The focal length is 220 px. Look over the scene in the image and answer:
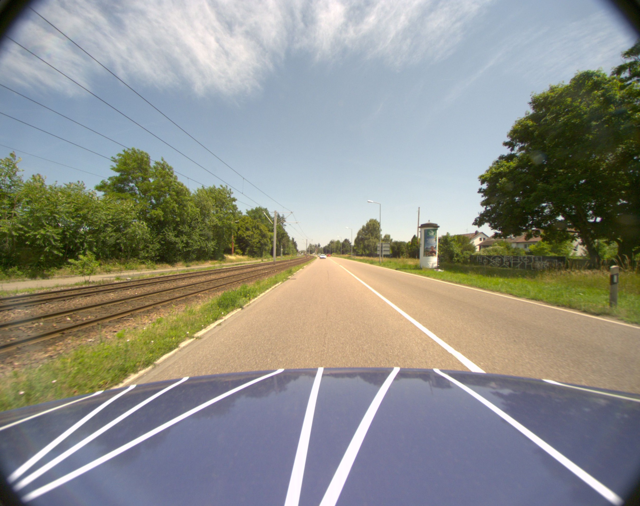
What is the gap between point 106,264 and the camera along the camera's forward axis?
18.2 metres

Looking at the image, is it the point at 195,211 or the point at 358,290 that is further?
the point at 195,211

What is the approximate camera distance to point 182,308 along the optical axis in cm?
700

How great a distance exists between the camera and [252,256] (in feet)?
193

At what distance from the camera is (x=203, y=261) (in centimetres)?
3098

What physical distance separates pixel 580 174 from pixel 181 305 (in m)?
24.4

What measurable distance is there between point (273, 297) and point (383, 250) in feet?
93.8

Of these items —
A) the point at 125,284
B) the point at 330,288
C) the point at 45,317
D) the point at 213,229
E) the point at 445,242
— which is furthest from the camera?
the point at 445,242

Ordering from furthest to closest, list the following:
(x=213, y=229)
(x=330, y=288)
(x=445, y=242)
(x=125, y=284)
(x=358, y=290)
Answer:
(x=445, y=242) > (x=213, y=229) > (x=125, y=284) > (x=330, y=288) > (x=358, y=290)

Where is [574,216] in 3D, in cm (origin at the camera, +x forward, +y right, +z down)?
(1965, 2214, -338)

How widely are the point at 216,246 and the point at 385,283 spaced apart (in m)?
30.3

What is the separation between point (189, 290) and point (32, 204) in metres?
14.4

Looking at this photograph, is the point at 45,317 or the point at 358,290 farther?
the point at 358,290

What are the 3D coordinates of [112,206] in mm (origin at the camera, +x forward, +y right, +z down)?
(18818, -17454, -4095)

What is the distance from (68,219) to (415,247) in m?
45.2

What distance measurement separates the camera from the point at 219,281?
1319cm

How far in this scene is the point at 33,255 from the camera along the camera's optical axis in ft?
46.0

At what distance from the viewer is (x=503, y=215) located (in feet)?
57.3

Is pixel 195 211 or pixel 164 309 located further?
pixel 195 211

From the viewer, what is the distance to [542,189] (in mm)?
13873

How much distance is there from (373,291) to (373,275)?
7.45 meters

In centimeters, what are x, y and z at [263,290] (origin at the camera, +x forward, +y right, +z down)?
(955, -246, 147)

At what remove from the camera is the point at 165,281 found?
43.0 feet
